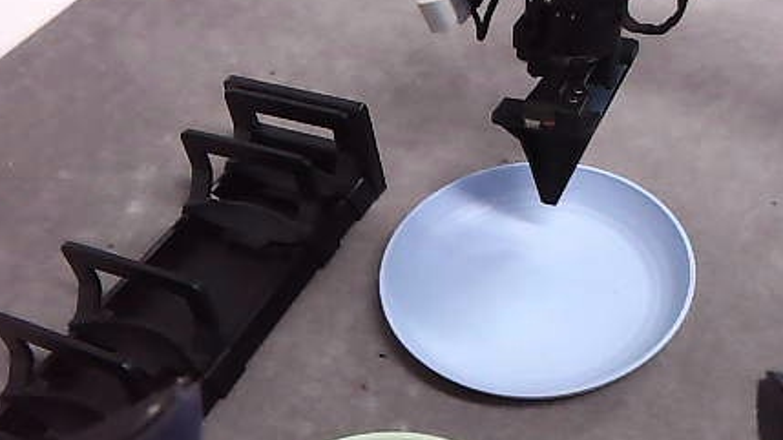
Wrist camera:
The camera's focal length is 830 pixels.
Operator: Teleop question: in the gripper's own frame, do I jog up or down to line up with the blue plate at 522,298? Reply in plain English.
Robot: In the gripper's own frame, pointing straight at the blue plate at 522,298 requires the gripper to move down.
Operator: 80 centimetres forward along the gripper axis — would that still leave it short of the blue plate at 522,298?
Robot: No
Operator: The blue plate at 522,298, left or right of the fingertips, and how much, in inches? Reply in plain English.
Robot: The lateral offset of the blue plate at 522,298 from the gripper fingertips is 1.1 inches to the right.
